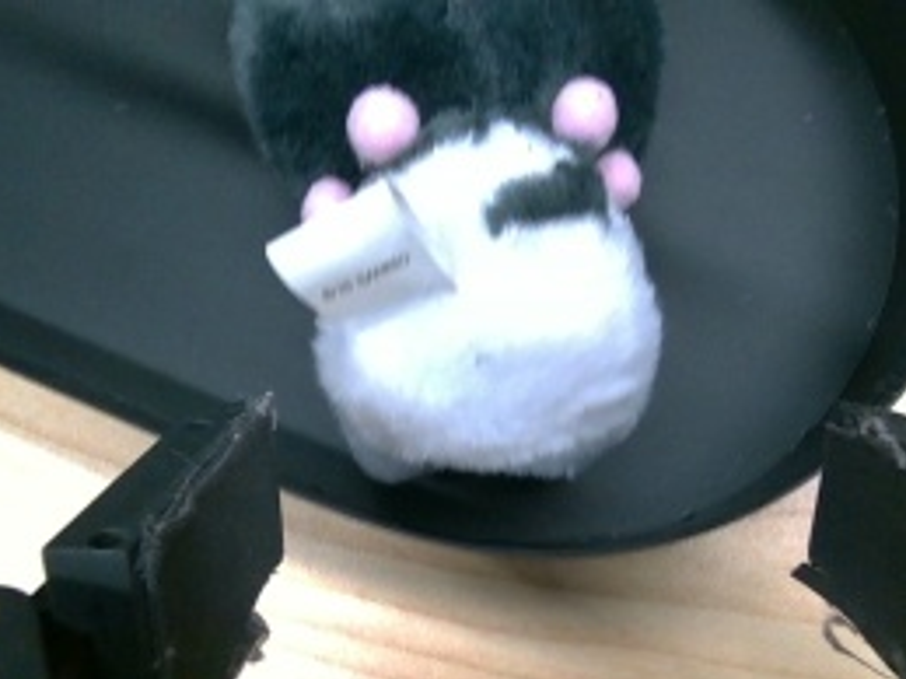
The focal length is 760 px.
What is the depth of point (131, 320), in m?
0.155
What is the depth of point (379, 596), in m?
0.146
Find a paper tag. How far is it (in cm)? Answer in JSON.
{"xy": [355, 264], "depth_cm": 9.3}
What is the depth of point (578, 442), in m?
0.109
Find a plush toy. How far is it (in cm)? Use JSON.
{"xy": [453, 113], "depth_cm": 11.0}
